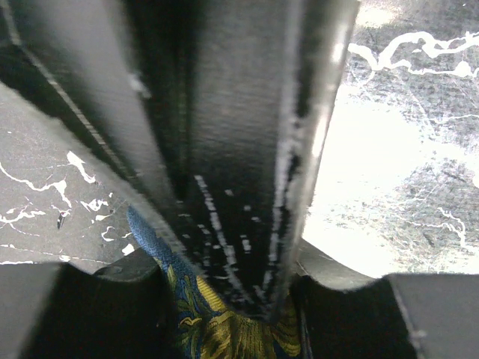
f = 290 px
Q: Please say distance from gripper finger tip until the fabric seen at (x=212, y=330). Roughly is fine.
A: 7 centimetres
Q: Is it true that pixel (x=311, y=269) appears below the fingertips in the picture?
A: yes
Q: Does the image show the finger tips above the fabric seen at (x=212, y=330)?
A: yes
